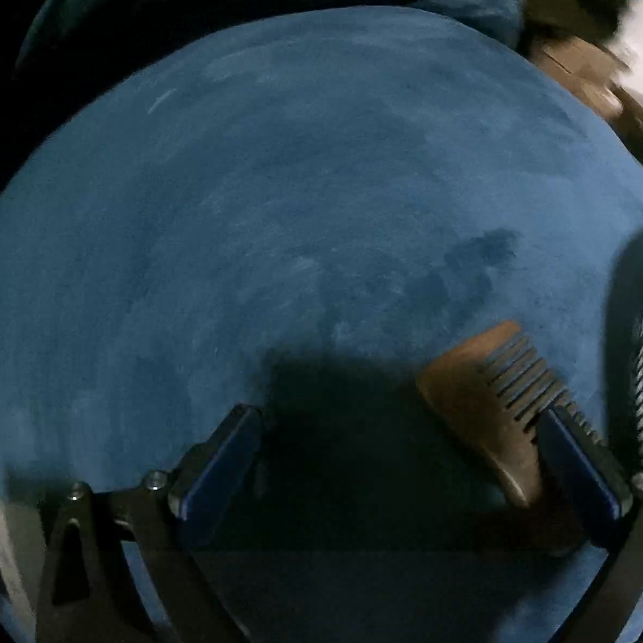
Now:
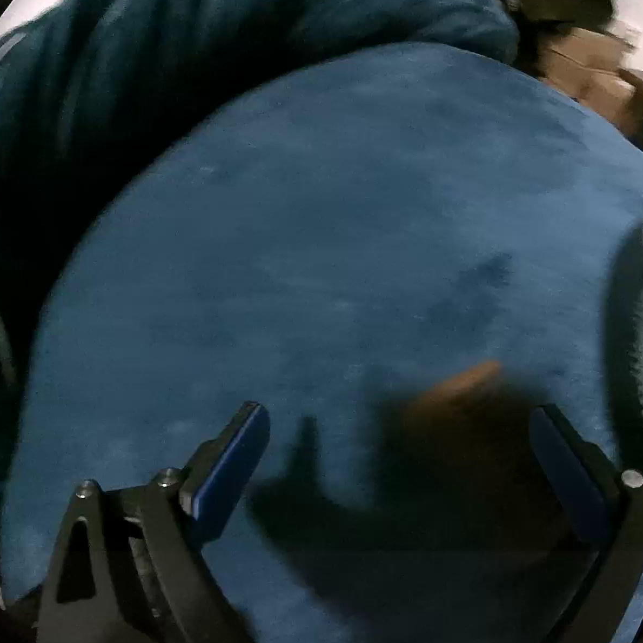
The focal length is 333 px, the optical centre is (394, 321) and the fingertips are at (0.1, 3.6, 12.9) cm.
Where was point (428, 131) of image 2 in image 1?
[427, 90]
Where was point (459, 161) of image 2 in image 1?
[458, 126]
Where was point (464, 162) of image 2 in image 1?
[463, 129]
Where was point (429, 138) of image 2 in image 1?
[427, 97]
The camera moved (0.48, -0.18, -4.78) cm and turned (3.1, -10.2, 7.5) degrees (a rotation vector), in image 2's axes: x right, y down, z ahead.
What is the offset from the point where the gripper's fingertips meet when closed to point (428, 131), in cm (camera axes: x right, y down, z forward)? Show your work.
Same point in image 1: (427, 90)
Lens distortion: too large to triangulate
Depth ≈ 26.5 cm
Right of the camera ≈ 3.1 cm
Down from the camera ≈ -17.3 cm
Offset = (right, down, depth) - fingertips = (3.1, -17.3, 26.5) - (0.1, 3.6, 12.9) = (3.0, -20.9, 13.6) cm
Is that point where the fingertips would close? no
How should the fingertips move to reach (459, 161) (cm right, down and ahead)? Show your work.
Same point in image 1: (458, 126)
Lens distortion: too large to triangulate
Depth ≈ 24.1 cm
Right of the camera ≈ 5.1 cm
Down from the camera ≈ -12.8 cm
Offset = (right, down, depth) - fingertips = (5.1, -12.8, 24.1) - (0.1, 3.6, 12.9) = (5.0, -16.4, 11.2) cm
Is that point where the fingertips would close? no
